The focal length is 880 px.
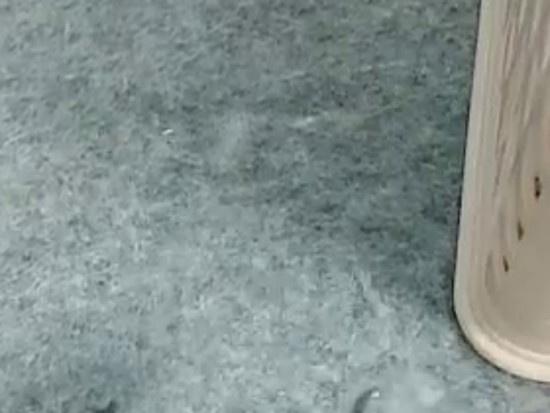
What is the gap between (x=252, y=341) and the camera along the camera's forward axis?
204mm

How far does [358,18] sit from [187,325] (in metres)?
0.09

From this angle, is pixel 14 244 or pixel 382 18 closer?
pixel 14 244

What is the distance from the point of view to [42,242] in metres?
0.22

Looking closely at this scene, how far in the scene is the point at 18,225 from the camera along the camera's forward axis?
0.22m

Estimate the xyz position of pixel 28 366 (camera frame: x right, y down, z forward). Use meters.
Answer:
(-0.058, 0.038, 0.203)

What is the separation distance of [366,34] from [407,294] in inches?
2.82

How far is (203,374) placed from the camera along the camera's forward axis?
201mm

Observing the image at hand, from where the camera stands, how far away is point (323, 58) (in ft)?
0.78

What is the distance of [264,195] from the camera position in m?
0.22

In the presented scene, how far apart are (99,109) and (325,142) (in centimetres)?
6.0

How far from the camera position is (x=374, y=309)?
20.6cm

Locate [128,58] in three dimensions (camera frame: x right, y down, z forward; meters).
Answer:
(-0.039, -0.040, 0.241)

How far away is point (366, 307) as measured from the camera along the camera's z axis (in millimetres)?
206

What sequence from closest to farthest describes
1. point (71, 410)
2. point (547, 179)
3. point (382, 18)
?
point (547, 179)
point (71, 410)
point (382, 18)

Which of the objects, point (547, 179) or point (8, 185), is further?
point (8, 185)

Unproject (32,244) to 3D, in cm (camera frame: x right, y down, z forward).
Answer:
(-6.1, 0.9, 21.8)

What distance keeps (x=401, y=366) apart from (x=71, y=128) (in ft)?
0.34

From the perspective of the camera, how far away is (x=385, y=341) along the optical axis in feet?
0.66

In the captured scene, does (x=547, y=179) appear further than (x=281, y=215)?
No

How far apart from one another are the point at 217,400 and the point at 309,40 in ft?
0.32

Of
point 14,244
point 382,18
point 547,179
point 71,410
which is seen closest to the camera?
point 547,179
